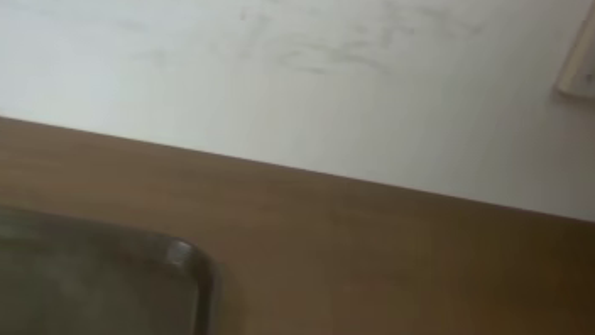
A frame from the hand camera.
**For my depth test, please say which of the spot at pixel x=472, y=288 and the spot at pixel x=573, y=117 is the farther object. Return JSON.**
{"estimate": "spot at pixel x=573, y=117"}

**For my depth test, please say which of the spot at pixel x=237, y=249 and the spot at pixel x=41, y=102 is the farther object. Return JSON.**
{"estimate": "spot at pixel x=41, y=102"}

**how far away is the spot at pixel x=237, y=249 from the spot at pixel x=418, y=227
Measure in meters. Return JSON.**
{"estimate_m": 0.208}

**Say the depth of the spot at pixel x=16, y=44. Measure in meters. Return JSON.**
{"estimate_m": 0.563}

